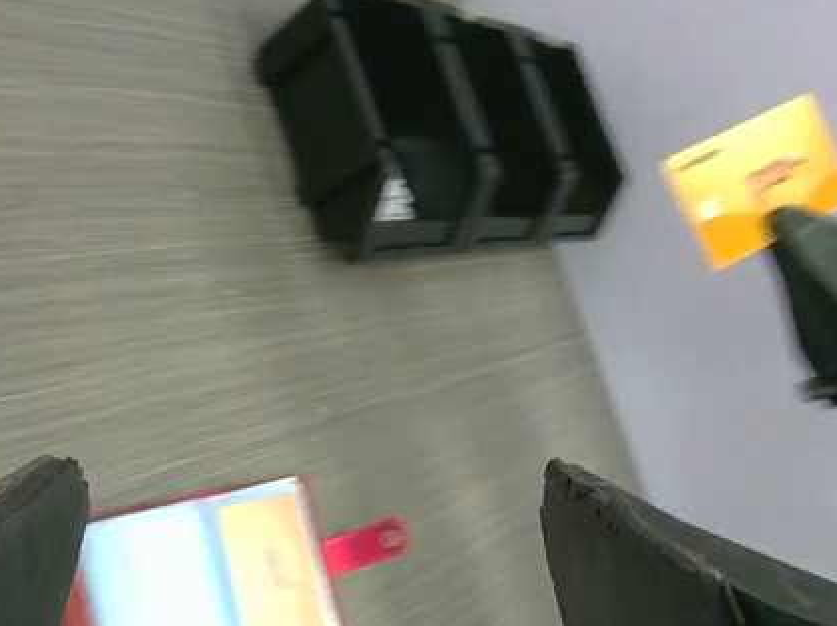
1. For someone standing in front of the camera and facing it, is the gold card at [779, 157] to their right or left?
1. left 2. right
1.
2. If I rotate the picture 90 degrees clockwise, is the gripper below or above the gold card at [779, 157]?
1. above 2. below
1.
